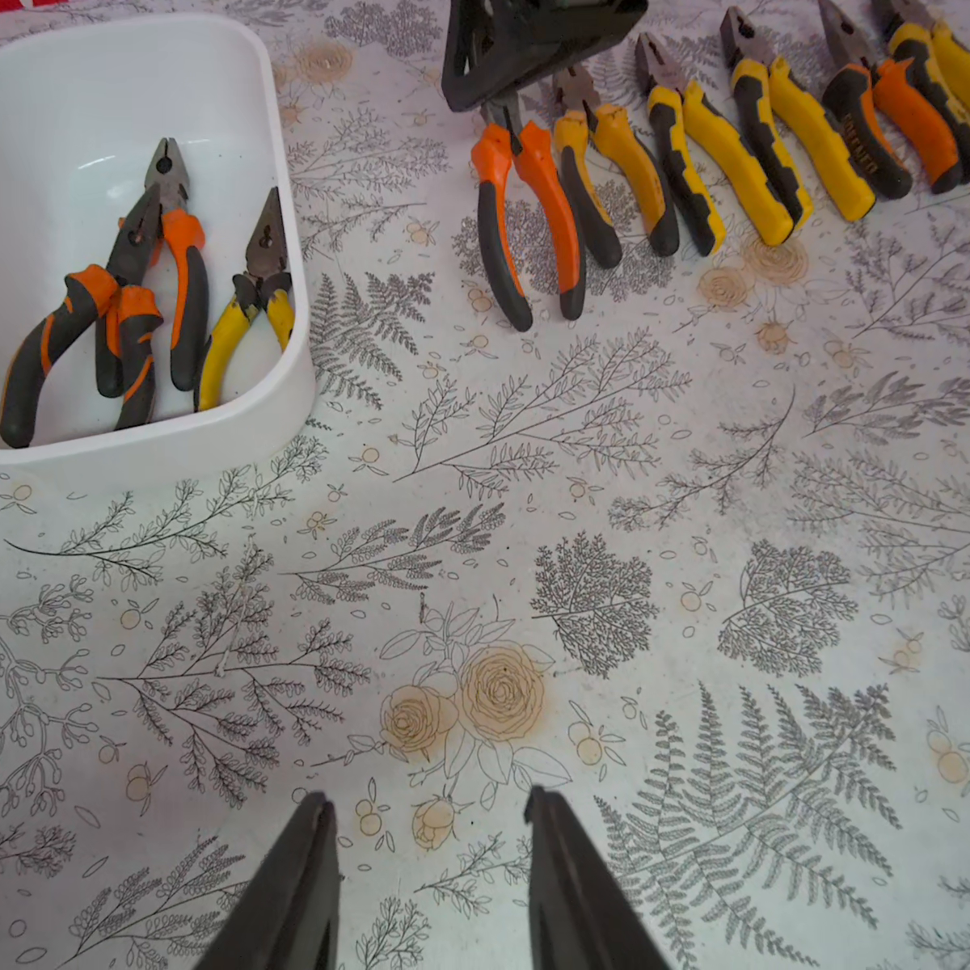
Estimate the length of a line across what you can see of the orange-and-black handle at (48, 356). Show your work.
Physical size: about 9.1 cm
Opposite edges: (0, 434), (104, 268)
Size in pixels = sqrt((104 - 0)^2 + (434 - 268)^2) = 196 px
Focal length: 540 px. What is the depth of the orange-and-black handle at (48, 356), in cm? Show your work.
Depth = focal length * physical size / size in pixels = 540 * 9.1 / 196 = 25.1 cm
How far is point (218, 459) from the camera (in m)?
0.246
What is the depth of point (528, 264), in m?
0.307
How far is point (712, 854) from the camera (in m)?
0.214
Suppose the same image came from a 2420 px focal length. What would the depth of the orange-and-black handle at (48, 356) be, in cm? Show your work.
Depth = focal length * physical size / size in pixels = 2420 * 9.1 / 196 = 112.4 cm
